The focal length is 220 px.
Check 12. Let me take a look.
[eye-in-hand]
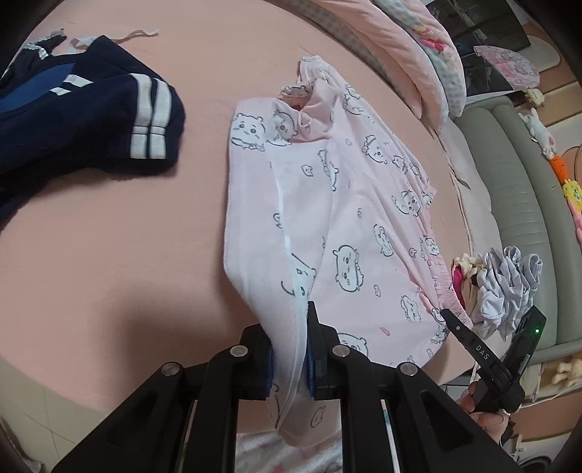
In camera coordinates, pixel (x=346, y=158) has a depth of 22cm.
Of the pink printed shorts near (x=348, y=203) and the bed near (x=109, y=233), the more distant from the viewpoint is the pink printed shorts.
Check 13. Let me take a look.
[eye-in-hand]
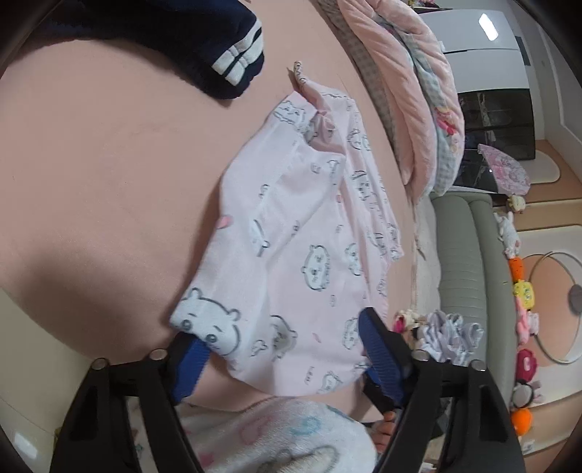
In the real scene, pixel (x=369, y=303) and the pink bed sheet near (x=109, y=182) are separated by 29cm, point to point.
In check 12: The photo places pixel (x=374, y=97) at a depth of 38cm.
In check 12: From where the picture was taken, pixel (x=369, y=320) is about 18cm away.
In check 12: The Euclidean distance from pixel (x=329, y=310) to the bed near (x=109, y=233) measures 16cm.
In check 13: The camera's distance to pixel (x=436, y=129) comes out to 58cm.
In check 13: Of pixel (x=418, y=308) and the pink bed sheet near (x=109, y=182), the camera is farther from pixel (x=418, y=308).
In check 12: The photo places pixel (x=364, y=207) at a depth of 22cm.
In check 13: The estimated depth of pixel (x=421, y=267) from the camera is 75cm.
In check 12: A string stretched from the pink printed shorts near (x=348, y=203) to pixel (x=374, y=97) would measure 36cm.
